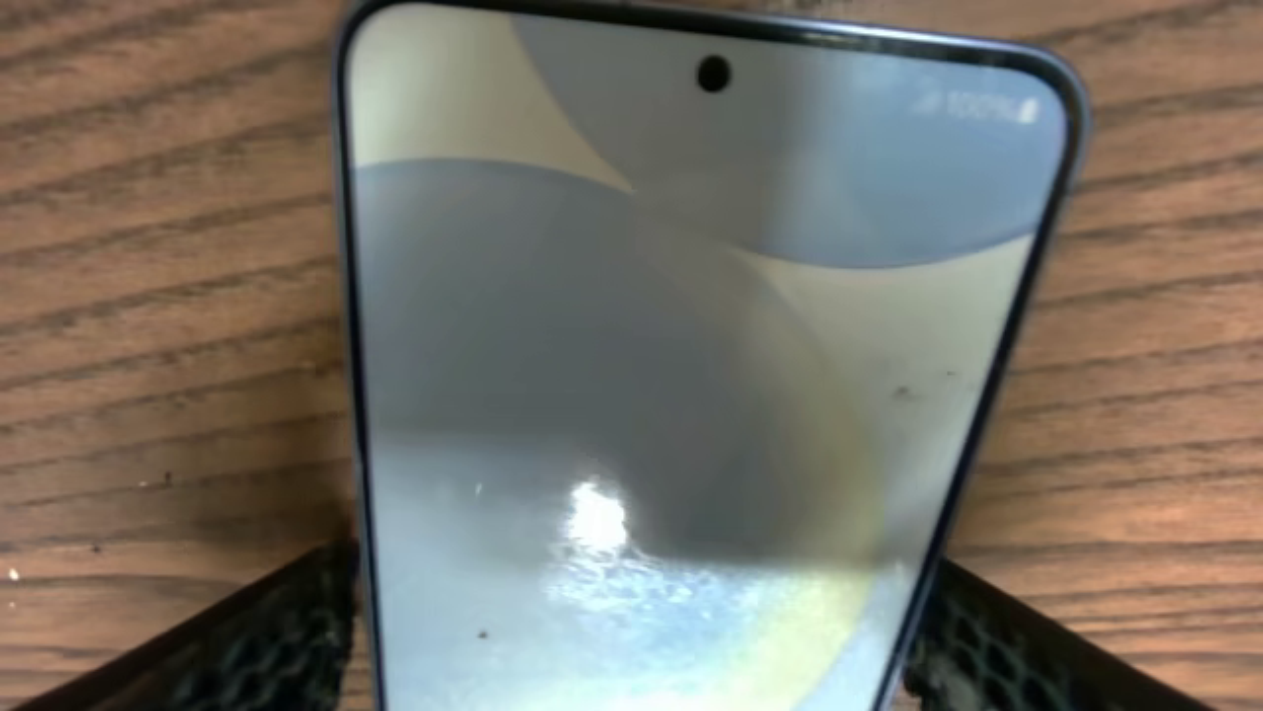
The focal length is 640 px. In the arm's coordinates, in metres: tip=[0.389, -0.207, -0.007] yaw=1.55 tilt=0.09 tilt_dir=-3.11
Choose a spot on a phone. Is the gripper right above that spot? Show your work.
Phone: at (699, 214)
Spot straight below the gripper: (626, 584)
Gap right in the image ≈ 0.008 m
Gap up in the image ≈ 0.054 m
Image right, in the arm's axes = (cos(yaw), sin(yaw)) = (cos(1.55), sin(1.55)) = (0.021, 1.000)
Image up, in the arm's axes = (-sin(yaw), cos(yaw)) = (-1.000, 0.021)
Move = gap right * image right + gap up * image up = 0.008 * (0.021, 1.000) + 0.054 * (-1.000, 0.021) = (-0.054, 0.009) m
New position = tip + move = (0.389, -0.207) + (-0.054, 0.009) = (0.335, -0.198) m
Distance to move = sqrt((-0.054)^2 + 0.009^2) = 0.055 m
Lined up (within 0.02 m)? 0.055 >= 0.02, so no
